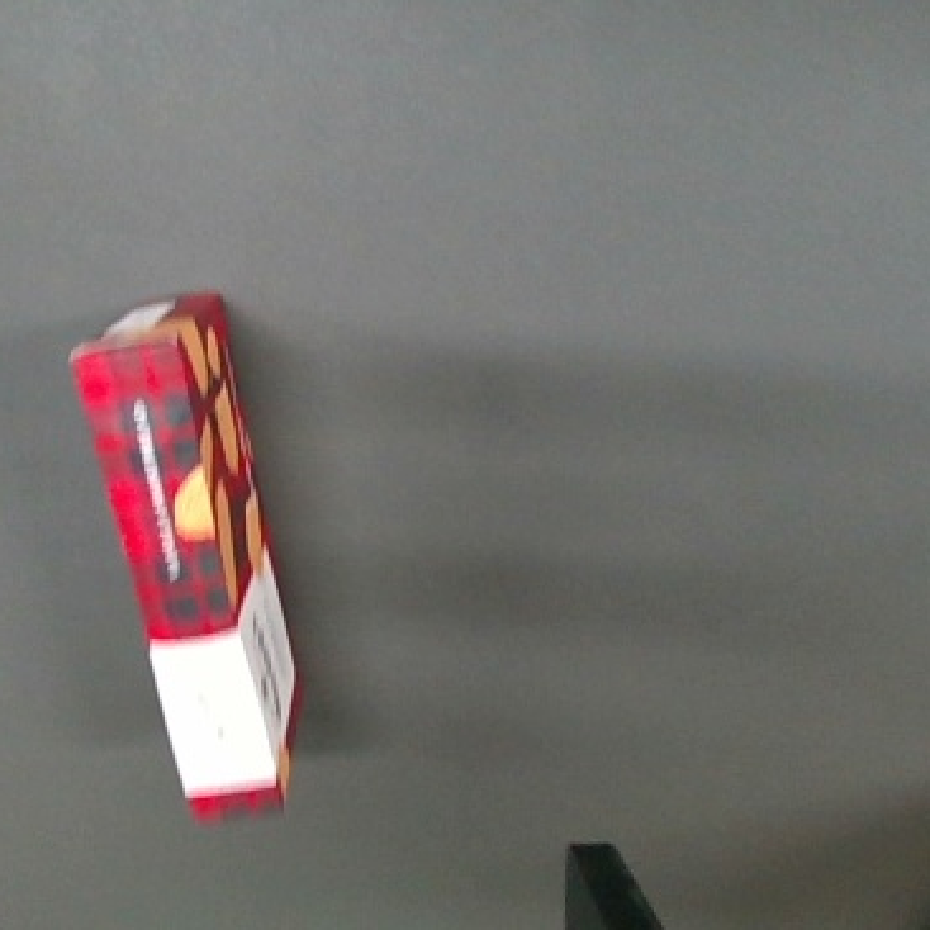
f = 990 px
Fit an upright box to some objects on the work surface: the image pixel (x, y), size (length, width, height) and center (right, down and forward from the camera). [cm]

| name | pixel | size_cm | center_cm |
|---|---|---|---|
| red and white box | [173, 447] | [21.1, 4.9, 10.5] | [-11.3, 3.4, 42.7] |

